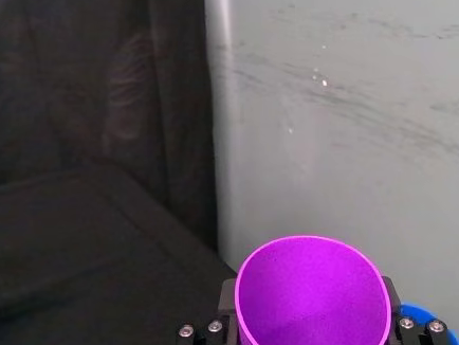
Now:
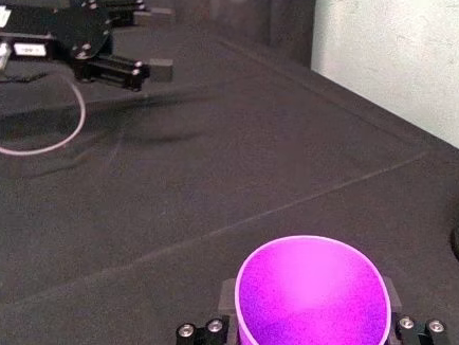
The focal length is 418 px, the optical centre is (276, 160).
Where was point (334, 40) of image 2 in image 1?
[237, 157]
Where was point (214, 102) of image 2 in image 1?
[73, 304]
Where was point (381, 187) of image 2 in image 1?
out of view
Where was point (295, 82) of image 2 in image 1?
[171, 255]
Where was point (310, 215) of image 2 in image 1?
out of view
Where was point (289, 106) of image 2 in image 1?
[156, 299]
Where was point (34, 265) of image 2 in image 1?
out of view
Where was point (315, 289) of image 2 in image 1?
moved
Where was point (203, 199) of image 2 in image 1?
out of view
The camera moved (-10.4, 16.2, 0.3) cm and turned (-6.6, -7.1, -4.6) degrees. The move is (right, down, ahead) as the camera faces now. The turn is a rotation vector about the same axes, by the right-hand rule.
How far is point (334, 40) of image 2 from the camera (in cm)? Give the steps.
Same point in image 1: (237, 157)
Lens distortion: small
Without the rotation = (237, 157) rotated by (6.6, 7.1, 4.6) degrees = (291, 108)
Shift in y = 108 - 40 = 68 px
Pixels from centre = 108 - 160 = -52 px
Depth = (focal length * move down - pixels from centre * move ahead) / shift = (418 * 16.2 - (-52) * 0.3) / 68 = (6771.6 - (-15.6)) / 68 = 6787.2 / 68 = 99.8 cm
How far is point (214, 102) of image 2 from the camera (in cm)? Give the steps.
Same point in image 1: (73, 304)
Lens distortion: small
Without the rotation = (73, 304) rotated by (6.6, 7.1, 4.6) degrees = (130, 233)
Shift in y = 233 - 102 = 131 px
Pixels from centre = 233 - 160 = 73 px
Depth = (focal length * move down - pixels from centre * move ahead) / shift = (418 * 16.2 - 73 * 0.3) / 131 = (6771.6 - 21.9) / 131 = 6749.7 / 131 = 51.5 cm
